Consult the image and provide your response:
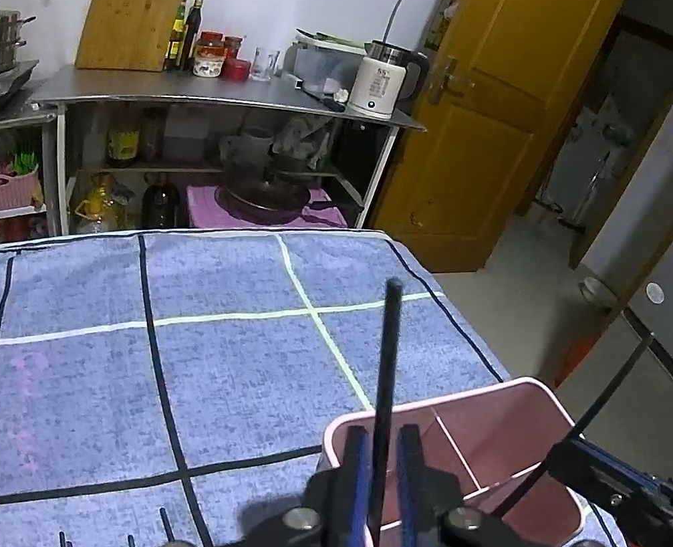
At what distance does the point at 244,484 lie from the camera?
0.844 ft

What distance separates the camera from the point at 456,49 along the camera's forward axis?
4.059 ft

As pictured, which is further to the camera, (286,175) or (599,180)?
(599,180)

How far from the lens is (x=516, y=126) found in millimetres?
1575

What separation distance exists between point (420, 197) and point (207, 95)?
94.6 cm

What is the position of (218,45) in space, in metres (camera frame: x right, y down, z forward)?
(-0.416, -0.792, 1.219)

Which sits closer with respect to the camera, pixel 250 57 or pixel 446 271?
pixel 250 57

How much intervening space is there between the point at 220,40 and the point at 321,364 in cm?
130.1

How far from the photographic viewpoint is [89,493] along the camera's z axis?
21.5 cm

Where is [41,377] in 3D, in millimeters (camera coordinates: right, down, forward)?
(-251, 75, 272)

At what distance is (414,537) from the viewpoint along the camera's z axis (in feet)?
0.230

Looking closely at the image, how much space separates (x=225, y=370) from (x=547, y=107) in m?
1.803

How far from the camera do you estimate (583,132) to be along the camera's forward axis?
3017 millimetres

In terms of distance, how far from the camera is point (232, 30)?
1245 millimetres

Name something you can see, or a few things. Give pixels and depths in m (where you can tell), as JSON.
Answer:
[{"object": "kettle", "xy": [386, 83], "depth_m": 1.145}, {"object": "blue checked cloth", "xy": [72, 381], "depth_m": 0.281}, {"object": "pink basket", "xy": [2, 187]}, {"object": "open yellow door", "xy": [513, 93], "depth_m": 1.449}, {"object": "steel shelf", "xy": [226, 97], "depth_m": 1.023}, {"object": "chopping board", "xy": [139, 10]}]

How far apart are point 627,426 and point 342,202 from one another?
48.53 inches

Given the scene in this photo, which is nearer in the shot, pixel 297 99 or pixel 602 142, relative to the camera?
pixel 297 99

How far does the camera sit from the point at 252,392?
326 mm
